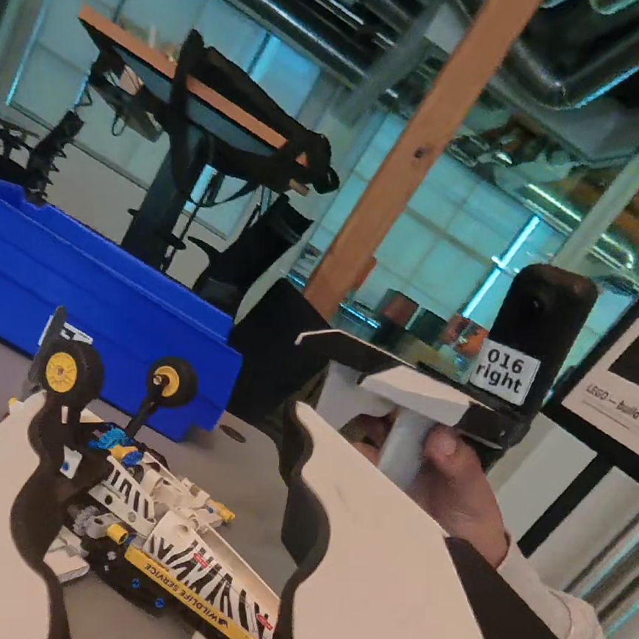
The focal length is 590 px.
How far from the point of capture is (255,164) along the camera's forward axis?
1.850 m

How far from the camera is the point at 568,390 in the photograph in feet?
3.115

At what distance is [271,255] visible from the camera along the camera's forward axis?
2.353 meters

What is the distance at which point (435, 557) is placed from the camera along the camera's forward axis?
3.49 inches

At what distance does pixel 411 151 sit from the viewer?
9.858 feet

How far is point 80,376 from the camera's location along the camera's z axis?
250 millimetres

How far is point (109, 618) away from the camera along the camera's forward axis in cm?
24.8

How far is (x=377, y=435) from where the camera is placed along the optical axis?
0.378 m

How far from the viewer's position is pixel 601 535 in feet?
9.505

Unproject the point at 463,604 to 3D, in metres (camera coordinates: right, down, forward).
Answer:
(0.019, 0.039, 0.080)
